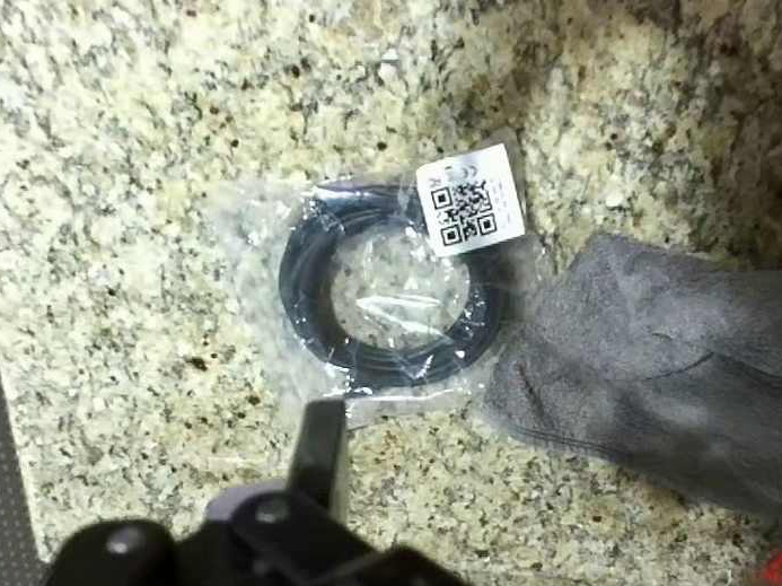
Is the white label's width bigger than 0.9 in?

yes

